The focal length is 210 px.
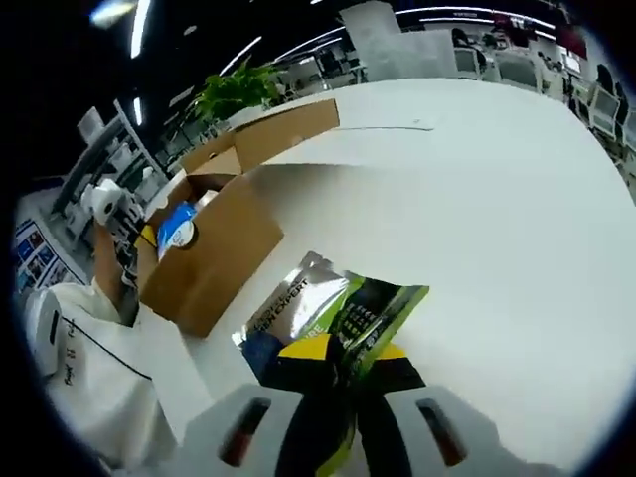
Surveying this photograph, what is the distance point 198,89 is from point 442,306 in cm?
600.7

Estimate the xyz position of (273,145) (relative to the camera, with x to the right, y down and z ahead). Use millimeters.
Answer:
(-57, -91, 174)

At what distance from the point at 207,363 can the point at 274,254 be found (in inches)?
5.71

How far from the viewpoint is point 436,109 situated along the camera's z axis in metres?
0.34

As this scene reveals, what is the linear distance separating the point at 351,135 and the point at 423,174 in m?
0.20

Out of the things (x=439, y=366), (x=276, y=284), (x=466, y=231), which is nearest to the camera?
(x=439, y=366)

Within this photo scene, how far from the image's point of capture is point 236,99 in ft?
1.81

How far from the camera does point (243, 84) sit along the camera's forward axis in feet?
1.75

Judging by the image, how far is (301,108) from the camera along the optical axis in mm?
181

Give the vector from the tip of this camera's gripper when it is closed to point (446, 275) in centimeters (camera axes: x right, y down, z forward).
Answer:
(7.4, -3.0, 1.5)

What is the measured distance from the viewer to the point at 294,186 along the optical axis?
0.30 meters

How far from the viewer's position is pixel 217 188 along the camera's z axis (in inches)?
10.10

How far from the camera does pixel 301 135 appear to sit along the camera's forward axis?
0.20m

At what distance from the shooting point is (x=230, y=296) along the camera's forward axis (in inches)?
7.37

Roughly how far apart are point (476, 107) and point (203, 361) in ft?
2.10

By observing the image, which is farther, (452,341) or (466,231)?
(466,231)

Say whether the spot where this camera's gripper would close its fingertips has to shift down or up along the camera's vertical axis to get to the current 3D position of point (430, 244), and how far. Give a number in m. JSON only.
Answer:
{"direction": "up", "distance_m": 0.054}

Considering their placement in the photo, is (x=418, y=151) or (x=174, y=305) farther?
(x=418, y=151)

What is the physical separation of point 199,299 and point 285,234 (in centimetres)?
12.3

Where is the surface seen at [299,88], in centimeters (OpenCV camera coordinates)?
(-94.6, -411.5, 441.9)

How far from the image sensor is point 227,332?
177mm

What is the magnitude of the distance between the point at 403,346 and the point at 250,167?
0.611 feet

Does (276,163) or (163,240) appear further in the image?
(276,163)

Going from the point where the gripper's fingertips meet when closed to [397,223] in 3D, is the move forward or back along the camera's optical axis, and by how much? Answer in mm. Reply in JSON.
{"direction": "forward", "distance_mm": 64}

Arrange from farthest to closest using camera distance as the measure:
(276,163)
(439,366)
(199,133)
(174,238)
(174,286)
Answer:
(199,133)
(276,163)
(174,238)
(174,286)
(439,366)

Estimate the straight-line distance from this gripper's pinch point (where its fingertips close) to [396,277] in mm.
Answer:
55

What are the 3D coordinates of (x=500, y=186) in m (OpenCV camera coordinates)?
(0.183, -0.063, 0.172)
